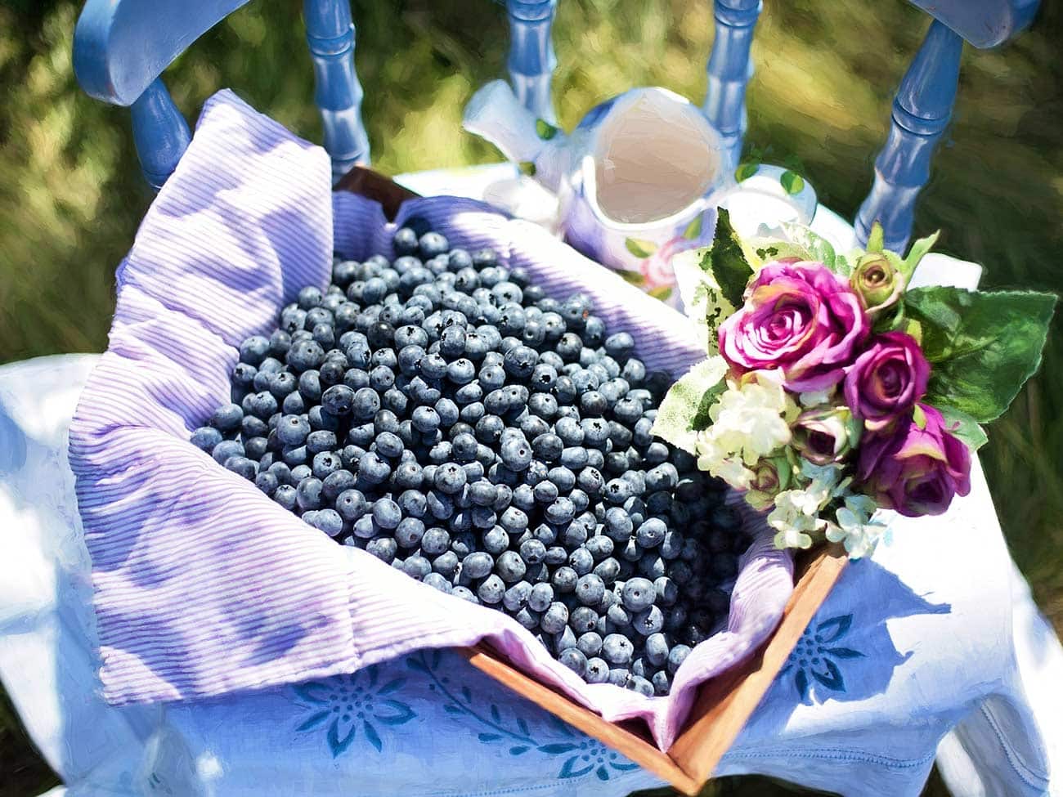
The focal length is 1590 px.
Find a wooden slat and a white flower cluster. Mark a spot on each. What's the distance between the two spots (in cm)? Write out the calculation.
Wooden slat: pixel (751, 675), depth: about 65.2 cm
White flower cluster: pixel (785, 467), depth: about 67.3 cm
Offset across the image: about 8.6 cm
Depth offset = 67.3 - 65.2 = 2.1 cm
Distance = sqrt(offset across the image^2 + depth offset^2) = sqrt(8.6^2 + 2.1^2) = 8.9 cm
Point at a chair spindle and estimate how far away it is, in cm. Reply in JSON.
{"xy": [912, 137], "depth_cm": 79.4}
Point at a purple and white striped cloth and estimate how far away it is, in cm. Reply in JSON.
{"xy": [213, 521], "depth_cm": 68.7}
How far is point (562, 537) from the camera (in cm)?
71.8
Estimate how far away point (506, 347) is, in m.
0.742
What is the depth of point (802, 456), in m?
0.672
